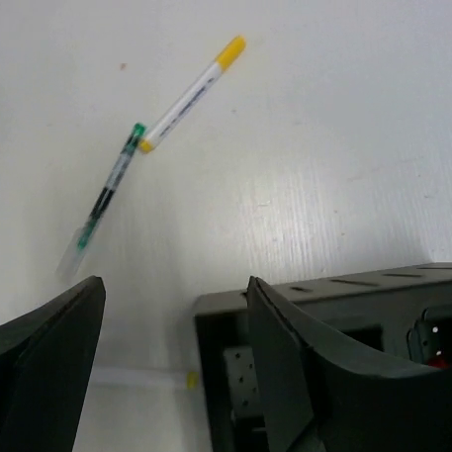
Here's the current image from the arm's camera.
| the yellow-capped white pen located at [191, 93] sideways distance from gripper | 0.5 cm to the right |
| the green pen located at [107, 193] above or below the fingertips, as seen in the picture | above |
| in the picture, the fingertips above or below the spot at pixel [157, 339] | above |
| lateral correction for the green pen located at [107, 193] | left |
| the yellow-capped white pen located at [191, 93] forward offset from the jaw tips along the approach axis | 21.6 cm |
